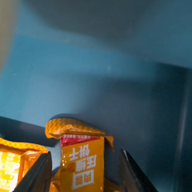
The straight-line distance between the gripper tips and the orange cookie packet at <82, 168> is 5mm.
